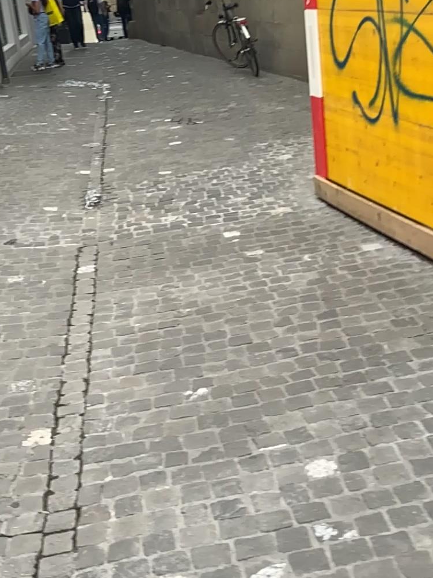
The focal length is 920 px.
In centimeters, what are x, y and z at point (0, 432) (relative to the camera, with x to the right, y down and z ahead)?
(-76, 51, 328)

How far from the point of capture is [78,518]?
2715 millimetres

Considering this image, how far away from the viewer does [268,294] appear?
4291mm

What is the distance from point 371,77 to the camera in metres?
4.78

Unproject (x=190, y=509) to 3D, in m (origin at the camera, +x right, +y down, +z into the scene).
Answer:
(-0.08, 0.65, 2.68)

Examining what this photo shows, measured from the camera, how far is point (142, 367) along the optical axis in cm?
368

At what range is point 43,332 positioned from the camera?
4134mm

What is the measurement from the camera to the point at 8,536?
2665 millimetres

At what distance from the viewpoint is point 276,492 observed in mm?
2709

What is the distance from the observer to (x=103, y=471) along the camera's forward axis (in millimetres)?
2955

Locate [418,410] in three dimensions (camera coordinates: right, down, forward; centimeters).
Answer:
(68, 41, 303)

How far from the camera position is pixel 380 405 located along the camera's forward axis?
311cm
